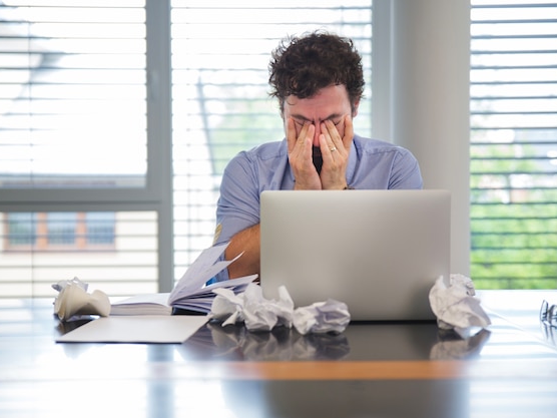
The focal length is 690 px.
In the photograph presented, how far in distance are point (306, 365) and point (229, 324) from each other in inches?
12.2

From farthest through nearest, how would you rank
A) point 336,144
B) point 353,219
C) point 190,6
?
point 190,6, point 336,144, point 353,219

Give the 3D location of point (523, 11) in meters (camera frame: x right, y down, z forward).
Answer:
(1.10, -0.89, 3.09)

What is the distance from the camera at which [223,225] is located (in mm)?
1839

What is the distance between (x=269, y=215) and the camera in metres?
1.10

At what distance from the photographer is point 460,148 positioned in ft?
9.11

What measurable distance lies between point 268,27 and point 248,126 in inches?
17.8

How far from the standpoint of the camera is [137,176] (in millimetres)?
3098

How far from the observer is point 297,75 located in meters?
1.87

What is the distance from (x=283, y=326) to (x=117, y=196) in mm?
2124

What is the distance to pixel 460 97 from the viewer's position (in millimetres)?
2764

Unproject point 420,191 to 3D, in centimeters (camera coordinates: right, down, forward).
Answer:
(23, -3, 110)

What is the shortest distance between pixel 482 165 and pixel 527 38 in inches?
23.7

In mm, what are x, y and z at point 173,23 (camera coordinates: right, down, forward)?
(-468, -829, 3078)

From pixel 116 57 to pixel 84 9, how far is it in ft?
0.84

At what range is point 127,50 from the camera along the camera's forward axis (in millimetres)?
3069

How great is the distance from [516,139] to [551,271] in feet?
2.12

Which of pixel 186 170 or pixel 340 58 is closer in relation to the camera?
pixel 340 58

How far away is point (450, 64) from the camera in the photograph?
2.75m

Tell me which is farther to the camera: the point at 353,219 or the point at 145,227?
the point at 145,227

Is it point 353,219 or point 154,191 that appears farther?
point 154,191

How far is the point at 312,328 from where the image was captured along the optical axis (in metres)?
1.03

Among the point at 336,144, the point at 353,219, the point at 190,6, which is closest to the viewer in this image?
the point at 353,219
